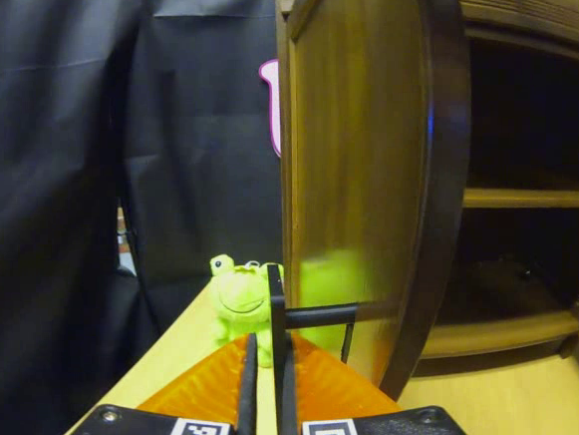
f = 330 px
What depth does the camera see the dark wooden double-door shoe cabinet at x=544, y=159 at?
516 mm
Which is closest to the camera between the spot at x=74, y=269 and the spot at x=131, y=405?
The spot at x=131, y=405
quick q: the spot at x=248, y=108 under 350 mm from the cam? Yes or no?
No
Work out whether the spot at x=181, y=173 or the spot at x=247, y=320 is the more distant one.
The spot at x=181, y=173
What's the range from the camera to the spot at x=96, y=320?
580 mm
Looking at this photo, what's the depth of the spot at x=465, y=48?
76 mm
